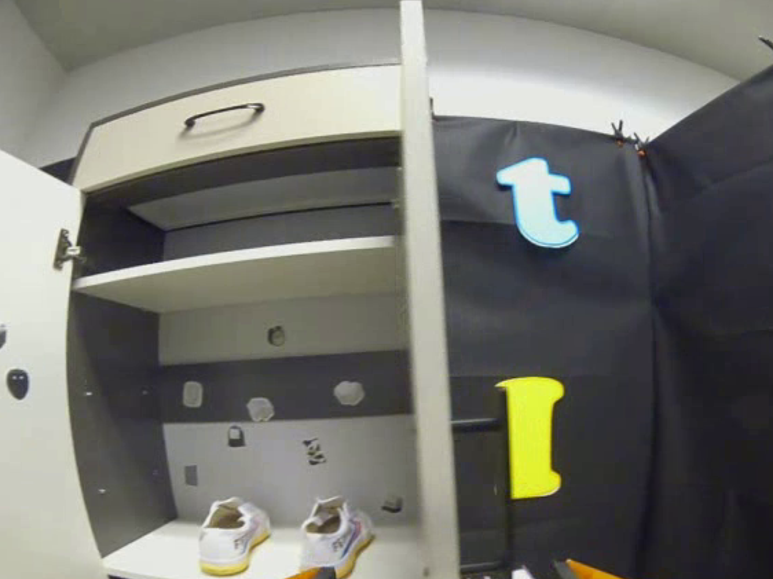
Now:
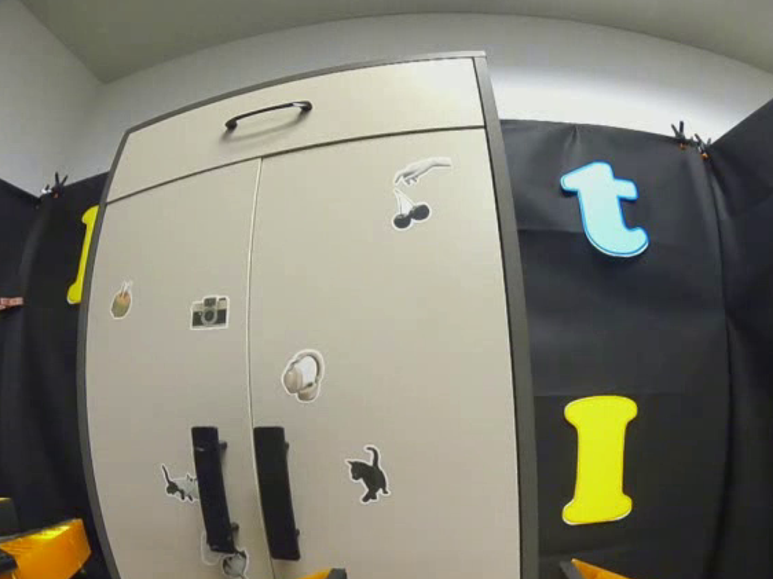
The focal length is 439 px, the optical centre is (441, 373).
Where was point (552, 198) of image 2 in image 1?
[487, 192]
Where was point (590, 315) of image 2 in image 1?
[519, 303]
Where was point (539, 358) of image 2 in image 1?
[467, 341]
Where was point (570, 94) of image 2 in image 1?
[514, 90]
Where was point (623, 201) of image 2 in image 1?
[557, 195]
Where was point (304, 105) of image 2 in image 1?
[258, 106]
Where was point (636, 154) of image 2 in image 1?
[573, 151]
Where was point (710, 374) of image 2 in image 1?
[635, 360]
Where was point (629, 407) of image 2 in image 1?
[556, 388]
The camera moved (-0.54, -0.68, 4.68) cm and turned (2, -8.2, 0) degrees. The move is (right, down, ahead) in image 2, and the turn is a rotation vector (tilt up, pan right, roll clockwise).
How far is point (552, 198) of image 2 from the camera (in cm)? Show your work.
In image 1: (487, 192)
Lens distortion: too large to triangulate
Depth by eye ≈ 89.7 cm
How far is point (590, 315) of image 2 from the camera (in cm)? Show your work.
In image 1: (519, 303)
Lens distortion: too large to triangulate
Depth by eye ≈ 88.1 cm
